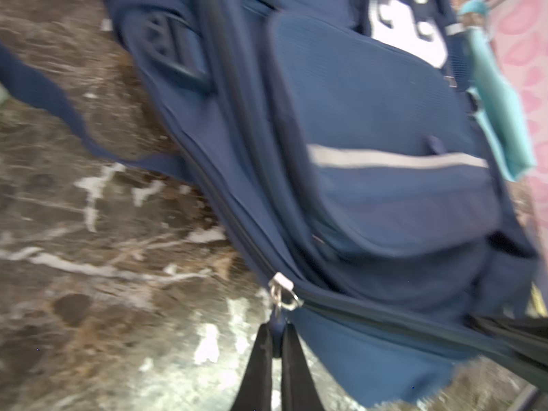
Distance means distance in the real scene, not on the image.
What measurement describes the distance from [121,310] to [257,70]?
0.148 metres

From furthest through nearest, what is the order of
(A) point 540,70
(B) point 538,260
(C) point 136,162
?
1. (A) point 540,70
2. (B) point 538,260
3. (C) point 136,162

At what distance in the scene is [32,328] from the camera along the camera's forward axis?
12.0 cm

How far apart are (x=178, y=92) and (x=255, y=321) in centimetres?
15.1

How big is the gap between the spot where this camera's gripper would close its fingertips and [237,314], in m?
0.082

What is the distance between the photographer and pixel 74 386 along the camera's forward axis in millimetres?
124

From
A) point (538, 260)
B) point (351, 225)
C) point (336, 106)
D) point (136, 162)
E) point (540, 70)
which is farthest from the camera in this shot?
point (540, 70)

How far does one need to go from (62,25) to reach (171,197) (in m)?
0.121

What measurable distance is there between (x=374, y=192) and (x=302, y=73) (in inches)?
2.70

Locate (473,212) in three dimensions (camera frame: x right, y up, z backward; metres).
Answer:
(0.138, -0.005, -0.158)

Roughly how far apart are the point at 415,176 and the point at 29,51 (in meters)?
0.238

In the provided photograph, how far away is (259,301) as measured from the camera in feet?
0.581

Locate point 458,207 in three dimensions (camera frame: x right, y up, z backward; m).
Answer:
(0.122, -0.001, -0.151)

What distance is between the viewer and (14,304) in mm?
118

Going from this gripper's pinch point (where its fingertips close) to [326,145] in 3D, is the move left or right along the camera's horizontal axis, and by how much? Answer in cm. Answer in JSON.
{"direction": "right", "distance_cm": 2.6}

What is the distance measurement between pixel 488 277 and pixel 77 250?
0.871ft

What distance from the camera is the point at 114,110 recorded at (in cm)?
15.2

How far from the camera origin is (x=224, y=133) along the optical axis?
0.114 m

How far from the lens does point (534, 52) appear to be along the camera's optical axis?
520 millimetres

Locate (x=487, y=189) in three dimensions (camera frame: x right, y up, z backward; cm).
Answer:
(16.6, 1.1, -17.8)

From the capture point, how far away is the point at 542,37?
20.08 inches

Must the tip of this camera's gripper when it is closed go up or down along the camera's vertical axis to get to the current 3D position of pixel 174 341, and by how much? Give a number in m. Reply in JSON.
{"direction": "down", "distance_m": 0.030}

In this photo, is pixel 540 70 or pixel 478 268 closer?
pixel 478 268

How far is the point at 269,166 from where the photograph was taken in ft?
0.345

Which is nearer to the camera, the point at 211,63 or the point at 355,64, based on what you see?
the point at 211,63

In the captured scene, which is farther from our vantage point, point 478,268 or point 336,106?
point 478,268

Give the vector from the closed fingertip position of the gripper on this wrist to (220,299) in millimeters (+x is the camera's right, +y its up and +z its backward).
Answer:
(-38, -12, -70)
